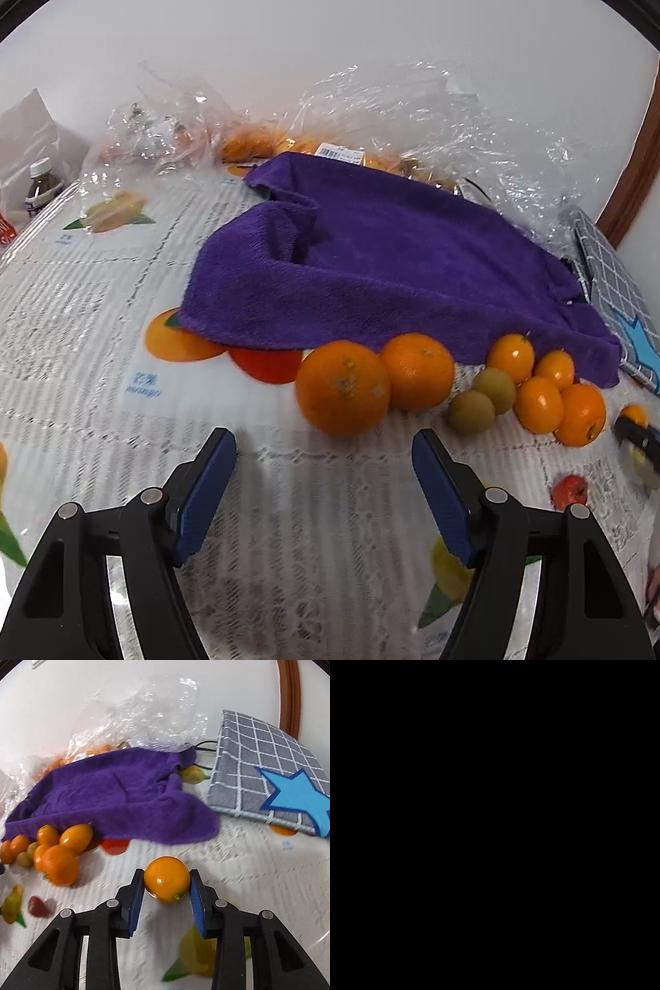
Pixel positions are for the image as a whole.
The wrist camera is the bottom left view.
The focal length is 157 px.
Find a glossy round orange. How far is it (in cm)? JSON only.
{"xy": [167, 879], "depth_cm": 10.1}
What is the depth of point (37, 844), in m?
0.158
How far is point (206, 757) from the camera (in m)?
0.292
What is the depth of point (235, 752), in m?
0.221
